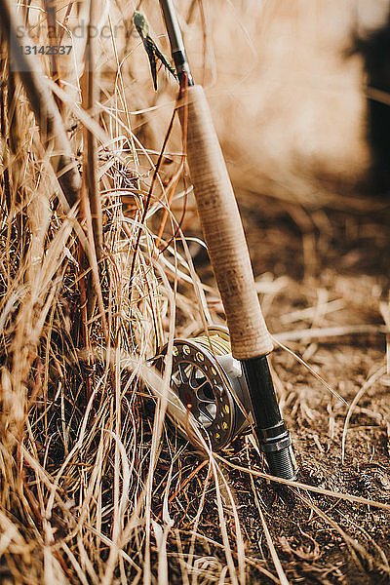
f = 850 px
- the cork rod grip max extent: 6.8 inches
- the cork rod grip width, estimated: 1.0 inches
- the reel spool size along longest axis: 2.9 inches
